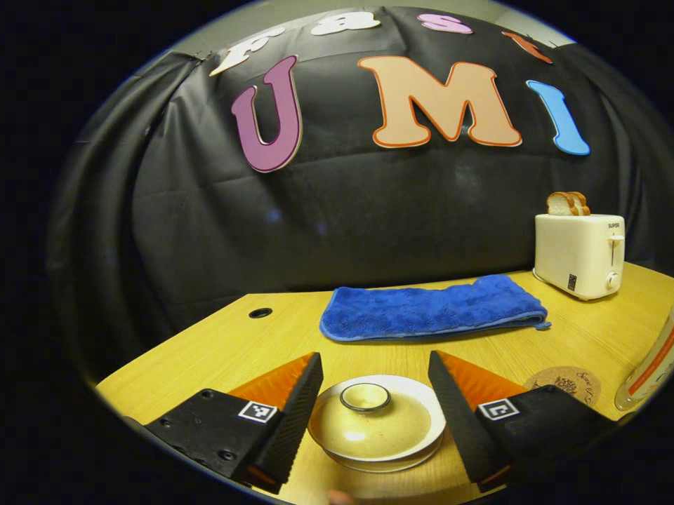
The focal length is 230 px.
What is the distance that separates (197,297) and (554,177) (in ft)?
3.286

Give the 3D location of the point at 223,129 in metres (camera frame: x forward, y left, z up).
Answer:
(0.477, 0.334, 0.381)

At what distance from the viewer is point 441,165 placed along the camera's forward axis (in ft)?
1.262

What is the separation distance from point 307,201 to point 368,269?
0.704 ft

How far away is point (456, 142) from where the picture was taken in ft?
1.185

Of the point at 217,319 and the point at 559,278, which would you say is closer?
the point at 559,278

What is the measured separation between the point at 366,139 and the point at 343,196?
0.146m

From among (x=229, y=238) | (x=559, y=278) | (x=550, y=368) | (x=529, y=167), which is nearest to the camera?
(x=550, y=368)

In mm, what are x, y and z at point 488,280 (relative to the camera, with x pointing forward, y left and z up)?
(308, -248, -53)

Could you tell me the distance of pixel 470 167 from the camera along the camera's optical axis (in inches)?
14.53

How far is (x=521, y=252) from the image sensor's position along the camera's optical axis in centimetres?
37.9

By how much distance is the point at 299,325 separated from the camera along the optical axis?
0.353 meters

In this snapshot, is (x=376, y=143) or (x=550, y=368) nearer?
(x=550, y=368)

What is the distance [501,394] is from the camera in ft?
0.204

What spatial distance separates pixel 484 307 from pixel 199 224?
68.0 centimetres

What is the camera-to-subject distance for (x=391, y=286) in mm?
484

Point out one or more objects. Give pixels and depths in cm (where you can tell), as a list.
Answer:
- blue towel (432, 308): 26.1 cm
- wooden table (221, 344): 31.0 cm
- teacup lid (375, 421)
- toaster (579, 254)

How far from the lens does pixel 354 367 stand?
21.8 centimetres
